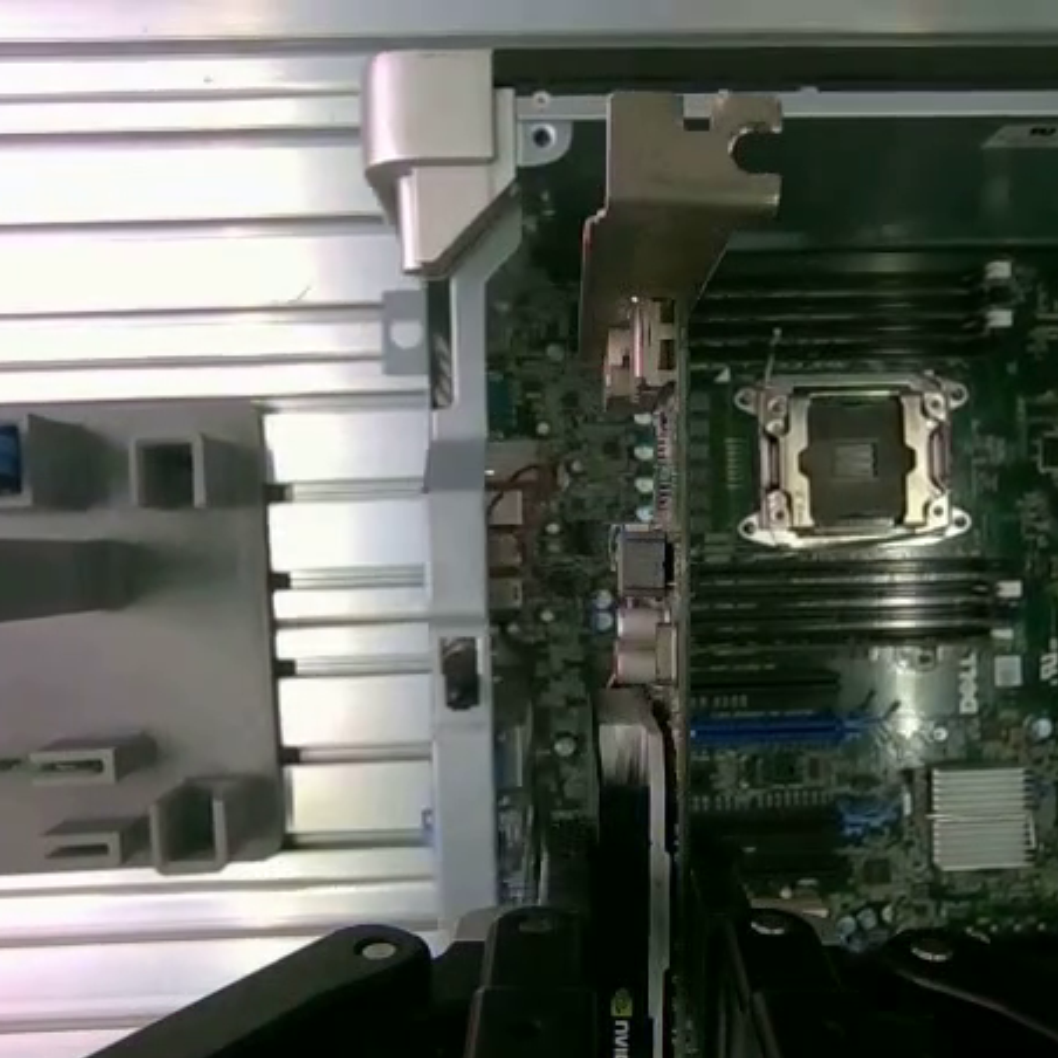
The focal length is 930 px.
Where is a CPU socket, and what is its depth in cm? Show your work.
Pixel: (855, 445)
Opposite edges: (761, 463), (948, 456)
Span in the image = √((948 − 761)² + (463 − 456)²) = 187 px
True span ≈ 8.2 cm
Distance = focal length × true span ÷ span in the image = 930 × 8.2 ÷ 187 = 40.8 cm
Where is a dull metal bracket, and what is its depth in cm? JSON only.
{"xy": [677, 186], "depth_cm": 12.0}
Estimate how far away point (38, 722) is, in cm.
40.9
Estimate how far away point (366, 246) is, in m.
0.414
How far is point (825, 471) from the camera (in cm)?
40.0
